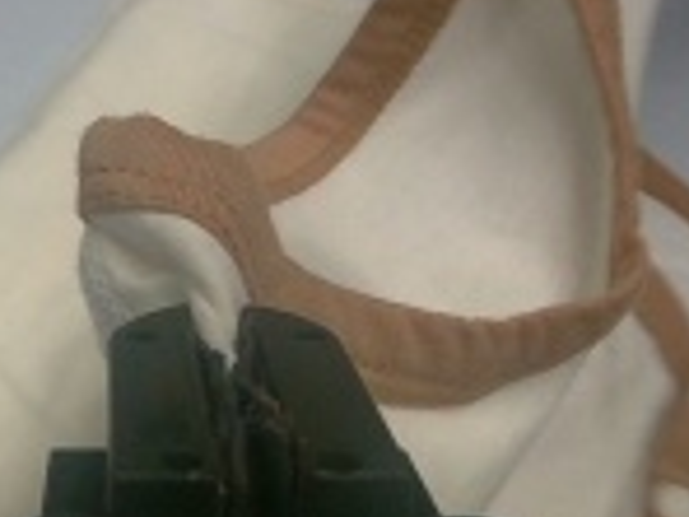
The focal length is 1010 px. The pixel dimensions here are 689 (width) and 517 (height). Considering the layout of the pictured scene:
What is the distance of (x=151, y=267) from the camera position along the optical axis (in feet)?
0.36

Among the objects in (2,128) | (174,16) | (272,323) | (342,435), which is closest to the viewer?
(342,435)

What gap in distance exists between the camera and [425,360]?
0.15 meters

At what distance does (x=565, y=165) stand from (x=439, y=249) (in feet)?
0.09

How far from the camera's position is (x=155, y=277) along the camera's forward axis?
0.11 meters

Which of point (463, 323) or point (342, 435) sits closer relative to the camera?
point (342, 435)

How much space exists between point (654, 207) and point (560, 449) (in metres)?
0.08

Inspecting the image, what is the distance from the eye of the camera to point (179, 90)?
28.8cm

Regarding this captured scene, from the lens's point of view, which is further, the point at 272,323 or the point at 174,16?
the point at 174,16

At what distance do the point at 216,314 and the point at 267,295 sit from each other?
0.083 ft

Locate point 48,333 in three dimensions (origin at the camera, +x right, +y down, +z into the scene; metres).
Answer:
(-0.068, 0.017, 0.228)

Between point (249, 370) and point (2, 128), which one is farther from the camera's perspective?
point (2, 128)

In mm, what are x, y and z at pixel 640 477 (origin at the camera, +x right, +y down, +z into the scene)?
(59, 45, 219)

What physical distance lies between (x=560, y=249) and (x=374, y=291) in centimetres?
3.3

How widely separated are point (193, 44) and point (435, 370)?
18.2 cm

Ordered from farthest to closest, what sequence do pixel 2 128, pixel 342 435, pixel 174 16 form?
pixel 174 16 → pixel 2 128 → pixel 342 435

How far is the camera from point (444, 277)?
0.17 m

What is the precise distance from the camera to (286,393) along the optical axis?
91 millimetres

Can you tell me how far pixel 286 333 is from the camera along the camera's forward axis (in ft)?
0.34

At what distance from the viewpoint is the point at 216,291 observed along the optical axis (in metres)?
0.11

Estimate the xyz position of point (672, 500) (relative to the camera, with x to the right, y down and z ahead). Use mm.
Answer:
(63, 48, 214)

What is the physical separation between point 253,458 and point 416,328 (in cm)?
6.1

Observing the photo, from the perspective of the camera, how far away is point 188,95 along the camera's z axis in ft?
0.94
